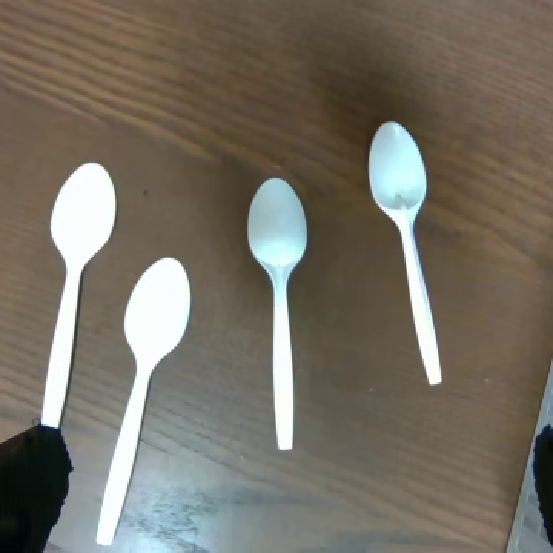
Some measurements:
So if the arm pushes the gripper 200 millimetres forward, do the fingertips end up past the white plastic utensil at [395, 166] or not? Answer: nope
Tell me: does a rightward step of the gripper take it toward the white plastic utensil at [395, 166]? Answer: yep
